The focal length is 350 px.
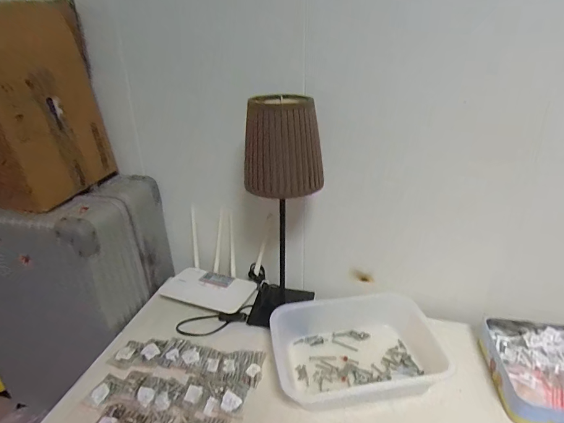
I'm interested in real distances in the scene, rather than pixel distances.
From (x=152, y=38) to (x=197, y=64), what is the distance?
0.414ft

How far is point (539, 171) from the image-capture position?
26.76 inches

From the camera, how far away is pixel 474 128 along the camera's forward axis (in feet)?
2.30

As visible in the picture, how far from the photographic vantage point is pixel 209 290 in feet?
2.58

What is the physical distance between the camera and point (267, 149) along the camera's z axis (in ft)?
1.82

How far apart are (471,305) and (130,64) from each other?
2.864 ft

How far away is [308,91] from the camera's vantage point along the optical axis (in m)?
0.67

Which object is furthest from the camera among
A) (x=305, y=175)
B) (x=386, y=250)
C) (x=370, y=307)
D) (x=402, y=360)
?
(x=386, y=250)

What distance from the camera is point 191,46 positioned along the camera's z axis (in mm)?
825

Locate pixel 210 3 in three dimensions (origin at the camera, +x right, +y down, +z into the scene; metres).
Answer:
(-0.162, -0.471, 0.799)

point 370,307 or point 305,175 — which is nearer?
point 305,175

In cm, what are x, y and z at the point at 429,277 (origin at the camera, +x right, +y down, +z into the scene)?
(32.1, 14.5, 76.8)

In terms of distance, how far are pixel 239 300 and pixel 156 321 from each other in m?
0.17

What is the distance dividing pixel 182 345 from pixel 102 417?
0.540ft

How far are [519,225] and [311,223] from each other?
1.363ft

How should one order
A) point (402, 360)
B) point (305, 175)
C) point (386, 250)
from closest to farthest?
point (305, 175) → point (402, 360) → point (386, 250)

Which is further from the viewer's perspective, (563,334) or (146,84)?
(146,84)

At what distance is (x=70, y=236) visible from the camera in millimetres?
643

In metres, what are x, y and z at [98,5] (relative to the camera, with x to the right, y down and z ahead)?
(-0.337, -0.376, 0.646)

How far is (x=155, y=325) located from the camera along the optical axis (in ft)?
2.34

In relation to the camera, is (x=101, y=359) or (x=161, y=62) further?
(x=161, y=62)

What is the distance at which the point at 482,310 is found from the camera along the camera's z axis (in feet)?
2.40

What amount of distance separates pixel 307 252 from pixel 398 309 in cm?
22.5
